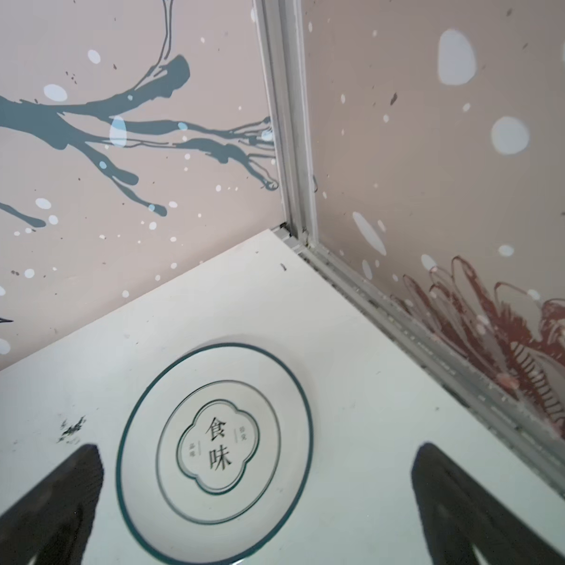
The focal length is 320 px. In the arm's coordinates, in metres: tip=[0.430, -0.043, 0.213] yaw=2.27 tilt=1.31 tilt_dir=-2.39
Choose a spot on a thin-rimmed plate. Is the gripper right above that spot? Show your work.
Thin-rimmed plate: pixel (215, 455)
Going straight down, the gripper lands: below the picture
Error right in the picture: about -0.079 m
Error up in the picture: about 0.079 m
Picture right, in the arm's axes = (cos(yaw), sin(yaw)) = (cos(2.27), sin(2.27)) = (-0.644, 0.765)
Picture up, in the arm's axes = (-sin(yaw), cos(yaw)) = (-0.765, -0.644)
Move = error right * picture right + error up * picture up = -0.079 * (-0.644, 0.765) + 0.079 * (-0.765, -0.644) = (-0.010, -0.111) m
Goal = tip + move = (0.430, -0.043) + (-0.010, -0.111) = (0.420, -0.154) m
Distance to move = sqrt((-0.010)^2 + (-0.111)^2) = 0.111 m
Lined up (within 0.02 m)? 0.111 >= 0.02, so no
